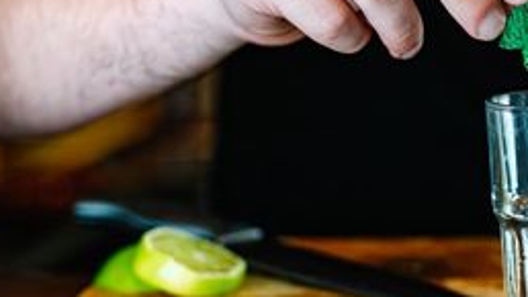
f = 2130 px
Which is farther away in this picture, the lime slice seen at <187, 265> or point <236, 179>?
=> point <236, 179>
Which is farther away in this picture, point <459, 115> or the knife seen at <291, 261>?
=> point <459, 115>
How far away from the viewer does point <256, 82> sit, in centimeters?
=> 133.9 centimeters
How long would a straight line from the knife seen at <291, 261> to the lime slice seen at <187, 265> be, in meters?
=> 0.053 meters
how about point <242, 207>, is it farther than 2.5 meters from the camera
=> no
